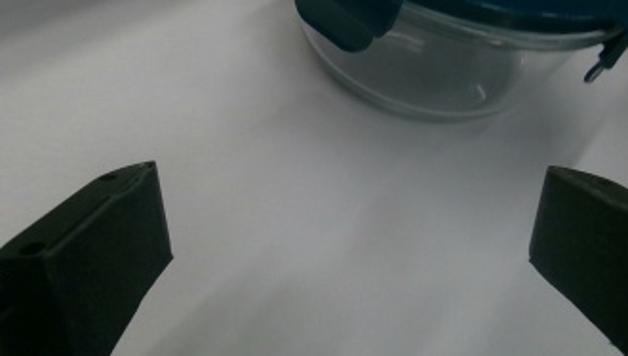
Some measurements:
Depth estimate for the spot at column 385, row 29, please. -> 129 mm
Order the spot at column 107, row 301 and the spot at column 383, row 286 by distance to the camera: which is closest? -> the spot at column 107, row 301
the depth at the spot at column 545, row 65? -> 227 mm
